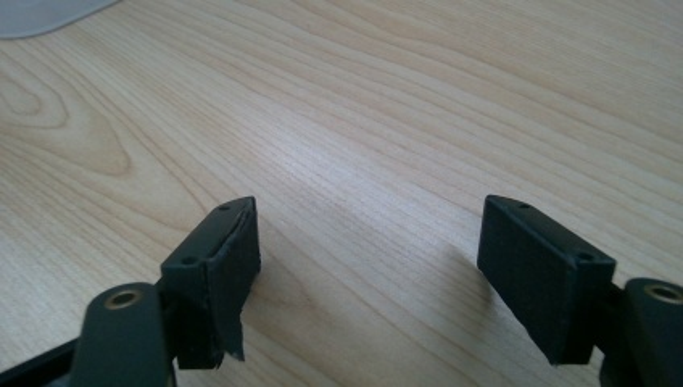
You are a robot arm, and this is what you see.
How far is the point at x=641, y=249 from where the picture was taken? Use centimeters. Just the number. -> 11.4
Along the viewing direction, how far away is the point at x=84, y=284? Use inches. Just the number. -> 4.0
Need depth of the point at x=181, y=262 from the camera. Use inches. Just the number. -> 2.4
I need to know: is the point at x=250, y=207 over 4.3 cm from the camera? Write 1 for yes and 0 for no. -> 1
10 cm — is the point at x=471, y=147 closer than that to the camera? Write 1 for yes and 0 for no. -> 0
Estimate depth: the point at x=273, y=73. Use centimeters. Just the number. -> 14.9
